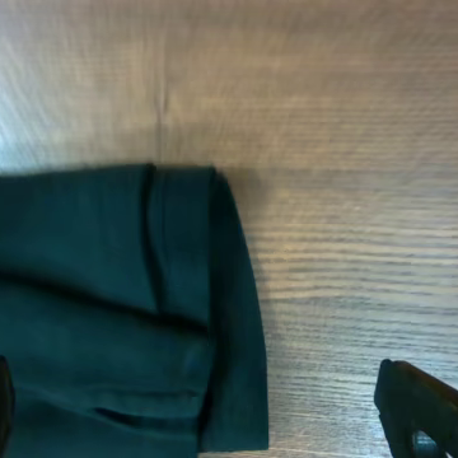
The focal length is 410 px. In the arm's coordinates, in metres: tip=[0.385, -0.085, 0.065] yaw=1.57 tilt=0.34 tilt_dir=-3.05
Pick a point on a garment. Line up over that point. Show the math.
Garment: pixel (70, 271)
Spot straight below the gripper: (209, 299)
Offset right in the image ≈ -0.057 m
Offset up in the image ≈ 0.010 m
Image right, in the arm's axes = (cos(yaw), sin(yaw)) = (cos(1.57), sin(1.57)) = (0.001, 1.000)
Image up, in the arm's axes = (-sin(yaw), cos(yaw)) = (-1.000, 0.001)
Move = offset right * image right + offset up * image up = -0.057 * (0.001, 1.000) + 0.010 * (-1.000, 0.001) = (-0.010, -0.057) m
Goal = tip + move = (0.385, -0.085) + (-0.010, -0.057) = (0.375, -0.142) m
Distance to move = sqrt((-0.010)^2 + (-0.057)^2) = 0.058 m
Already lined up (within 0.02 m)? 0.058 >= 0.02, so no
